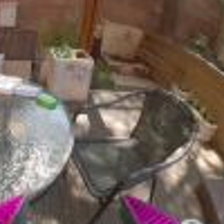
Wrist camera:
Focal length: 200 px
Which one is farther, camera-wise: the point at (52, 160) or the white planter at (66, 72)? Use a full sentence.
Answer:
For the point at (52, 160) versus the white planter at (66, 72), the deeper object is the white planter at (66, 72).
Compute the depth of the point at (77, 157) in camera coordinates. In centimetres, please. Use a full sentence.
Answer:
In this image, the depth of the point at (77, 157) is roughly 99.5 cm.
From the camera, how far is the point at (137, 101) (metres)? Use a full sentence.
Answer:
The point at (137, 101) appears at a camera distance of 2.686 m.
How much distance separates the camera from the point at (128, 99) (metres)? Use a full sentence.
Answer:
The camera is separated from the point at (128, 99) by 2.677 m.
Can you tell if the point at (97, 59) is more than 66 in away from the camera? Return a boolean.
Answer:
true
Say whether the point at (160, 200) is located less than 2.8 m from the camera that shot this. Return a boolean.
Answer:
true
